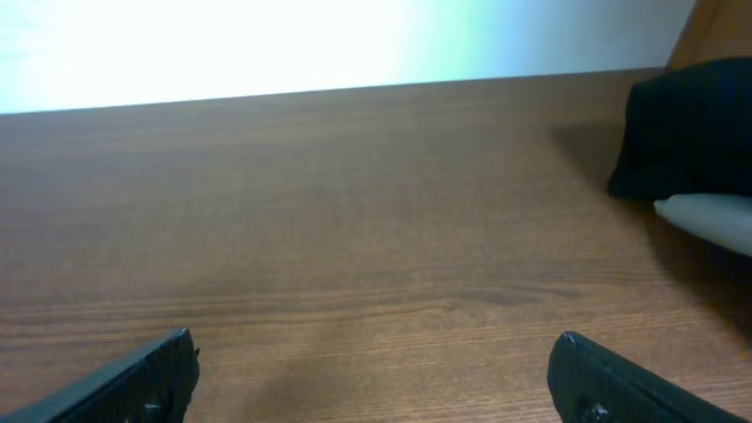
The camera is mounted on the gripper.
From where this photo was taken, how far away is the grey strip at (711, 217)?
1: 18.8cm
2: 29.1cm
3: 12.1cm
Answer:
2
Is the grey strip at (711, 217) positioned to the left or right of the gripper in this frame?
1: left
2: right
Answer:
2
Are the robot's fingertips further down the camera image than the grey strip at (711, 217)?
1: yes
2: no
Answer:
1
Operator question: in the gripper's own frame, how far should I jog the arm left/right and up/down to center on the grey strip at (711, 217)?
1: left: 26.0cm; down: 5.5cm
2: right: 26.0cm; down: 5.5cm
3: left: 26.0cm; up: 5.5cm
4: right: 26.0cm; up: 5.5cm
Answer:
2
